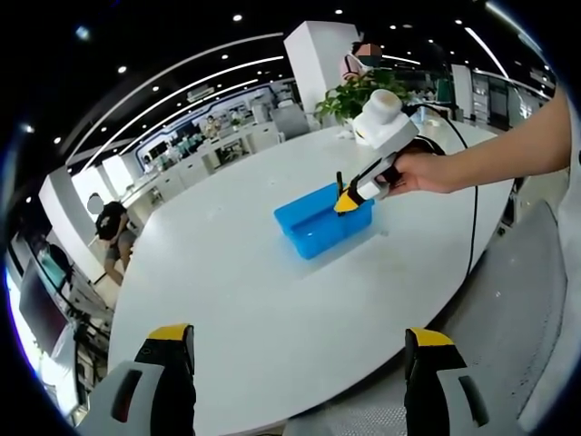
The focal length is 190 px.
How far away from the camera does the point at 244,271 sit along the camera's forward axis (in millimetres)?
363

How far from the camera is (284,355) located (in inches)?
8.77

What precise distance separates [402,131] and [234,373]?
1.276 feet

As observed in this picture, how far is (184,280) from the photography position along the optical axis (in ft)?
1.275

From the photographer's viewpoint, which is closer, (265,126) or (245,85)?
(265,126)

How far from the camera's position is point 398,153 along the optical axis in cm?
21.2

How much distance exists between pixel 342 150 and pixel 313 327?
70.8cm

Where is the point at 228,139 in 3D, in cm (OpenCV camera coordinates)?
(-104.3, -136.8, 238.7)

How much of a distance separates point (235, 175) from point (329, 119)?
198.0 centimetres

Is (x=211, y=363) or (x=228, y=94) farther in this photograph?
(x=228, y=94)

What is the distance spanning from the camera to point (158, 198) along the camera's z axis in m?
3.112

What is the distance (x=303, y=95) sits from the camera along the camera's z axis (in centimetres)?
274.2

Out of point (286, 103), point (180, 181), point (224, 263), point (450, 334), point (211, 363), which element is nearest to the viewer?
point (450, 334)

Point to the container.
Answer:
(309,232)

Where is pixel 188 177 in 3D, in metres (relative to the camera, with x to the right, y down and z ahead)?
(-1.520, -0.768, 2.199)

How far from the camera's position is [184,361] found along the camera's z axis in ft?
0.213

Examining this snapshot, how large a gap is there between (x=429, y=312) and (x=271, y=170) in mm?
724

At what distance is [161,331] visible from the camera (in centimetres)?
7.9
